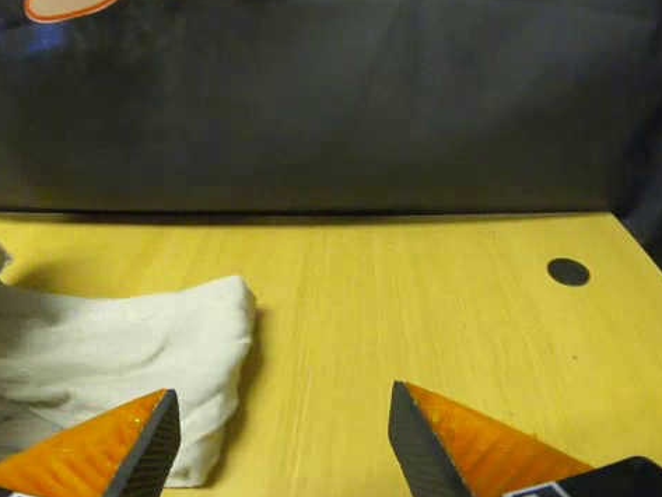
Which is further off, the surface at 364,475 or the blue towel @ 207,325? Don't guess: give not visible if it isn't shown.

not visible

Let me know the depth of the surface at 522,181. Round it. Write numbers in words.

fifty-three centimetres

